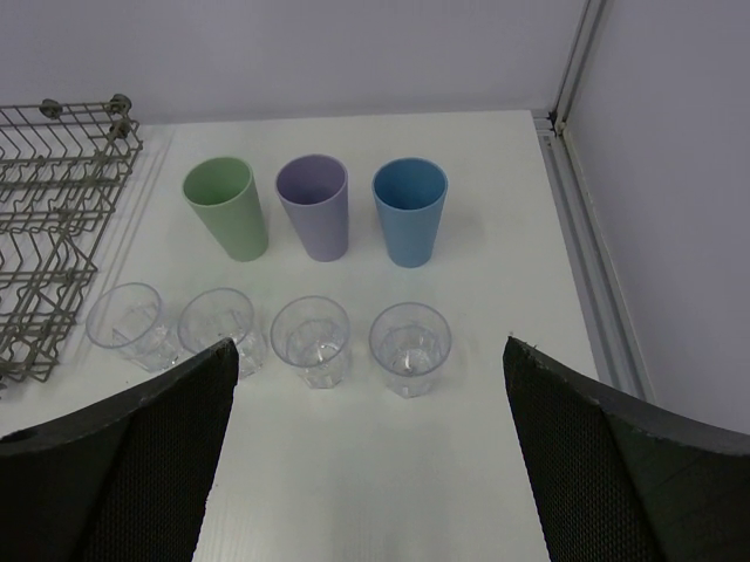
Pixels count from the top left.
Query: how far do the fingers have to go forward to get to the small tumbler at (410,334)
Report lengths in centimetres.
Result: 22.7 centimeters
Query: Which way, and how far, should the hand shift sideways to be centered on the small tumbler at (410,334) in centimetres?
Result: right 4.9 centimeters
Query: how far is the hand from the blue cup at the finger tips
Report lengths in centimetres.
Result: 44.9 centimeters
